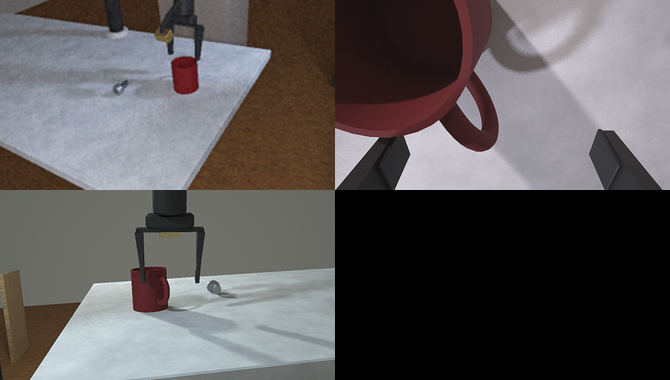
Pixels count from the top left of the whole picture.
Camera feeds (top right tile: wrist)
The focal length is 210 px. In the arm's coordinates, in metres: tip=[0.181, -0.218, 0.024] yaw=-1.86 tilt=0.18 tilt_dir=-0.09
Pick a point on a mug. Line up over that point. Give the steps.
Mug: at (412, 68)
Spot straight below the gripper: (502, 92)
Gap right in the picture ≈ -0.058 m
Gap up in the picture ≈ 0.023 m
Picture right, in the arm's axes = (cos(yaw), sin(yaw)) = (cos(-1.86), sin(-1.86)) = (-0.285, -0.958)
Picture up, in the arm's axes = (-sin(yaw), cos(yaw)) = (0.958, -0.285)
Move = gap right × picture right + gap up × picture up = -0.058 × (-0.285, -0.958) + 0.023 × (0.958, -0.285) = (0.039, 0.049) m
Goal = tip + move = (0.181, -0.218) + (0.039, 0.049) = (0.220, -0.169) m
Length of the move = √(0.039² + 0.049²) = 0.063 m
Already lined up (within 0.02 m)? 0.063 ≥ 0.02, so no
